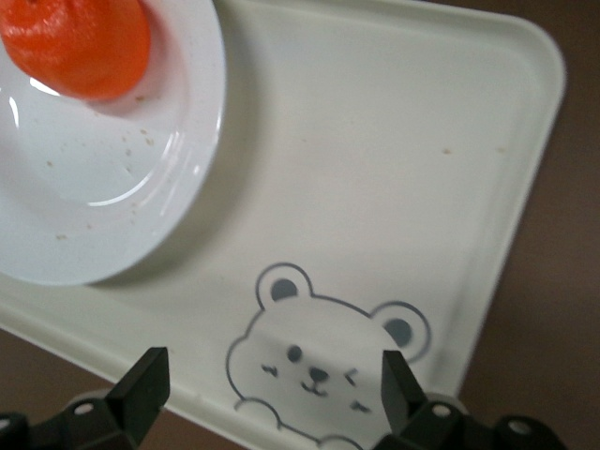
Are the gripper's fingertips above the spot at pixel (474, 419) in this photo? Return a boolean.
True.
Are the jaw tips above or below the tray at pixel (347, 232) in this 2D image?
In the 2D image, the jaw tips are below the tray at pixel (347, 232).
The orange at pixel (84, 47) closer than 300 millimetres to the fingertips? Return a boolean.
true
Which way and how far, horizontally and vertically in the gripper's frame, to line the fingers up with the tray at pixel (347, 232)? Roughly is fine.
To center the tray at pixel (347, 232) on the tool axis, the gripper moves 37 millimetres to the right and 51 millimetres up.
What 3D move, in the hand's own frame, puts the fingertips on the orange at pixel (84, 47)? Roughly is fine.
Go 102 millimetres to the left, 149 millimetres up and 42 millimetres forward.
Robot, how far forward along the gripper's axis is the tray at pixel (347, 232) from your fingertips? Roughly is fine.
The tray at pixel (347, 232) is 50 millimetres ahead.
